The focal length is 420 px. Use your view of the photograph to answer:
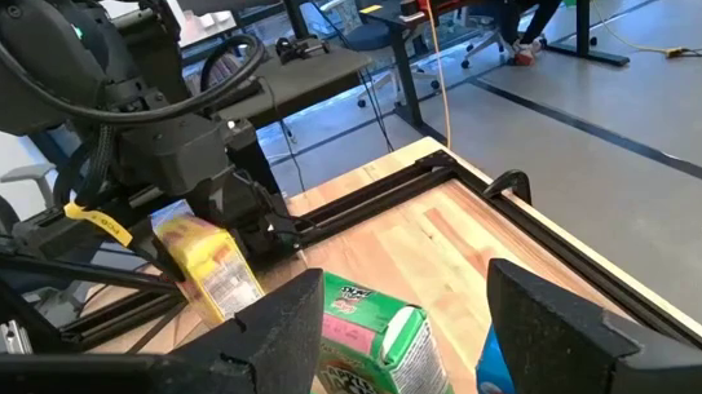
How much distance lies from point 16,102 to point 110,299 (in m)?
0.68

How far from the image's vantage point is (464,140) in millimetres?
2583

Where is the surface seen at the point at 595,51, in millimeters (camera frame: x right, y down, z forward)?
(1805, -1079, 3013)

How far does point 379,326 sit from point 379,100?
3432 millimetres

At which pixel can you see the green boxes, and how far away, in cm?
[366,348], 20.2 cm

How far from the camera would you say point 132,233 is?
28.9 cm

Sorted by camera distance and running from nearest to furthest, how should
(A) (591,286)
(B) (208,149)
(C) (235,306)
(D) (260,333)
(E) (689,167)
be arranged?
(D) (260,333), (B) (208,149), (C) (235,306), (A) (591,286), (E) (689,167)

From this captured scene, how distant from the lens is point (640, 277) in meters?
1.43

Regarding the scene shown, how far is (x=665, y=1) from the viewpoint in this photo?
11.146ft

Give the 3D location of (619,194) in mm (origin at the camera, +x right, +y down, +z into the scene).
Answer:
(1186, -11, 1785)

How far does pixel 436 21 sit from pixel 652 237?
1.51m

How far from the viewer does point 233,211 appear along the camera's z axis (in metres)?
0.63

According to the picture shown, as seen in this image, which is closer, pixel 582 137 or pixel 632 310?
pixel 632 310

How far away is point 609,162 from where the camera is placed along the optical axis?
198.4 cm

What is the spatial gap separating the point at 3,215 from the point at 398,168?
6.211ft

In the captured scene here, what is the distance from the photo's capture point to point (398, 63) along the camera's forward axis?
277.2 centimetres

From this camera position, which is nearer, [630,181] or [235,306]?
[235,306]

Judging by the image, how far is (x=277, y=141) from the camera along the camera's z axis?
3.45 metres
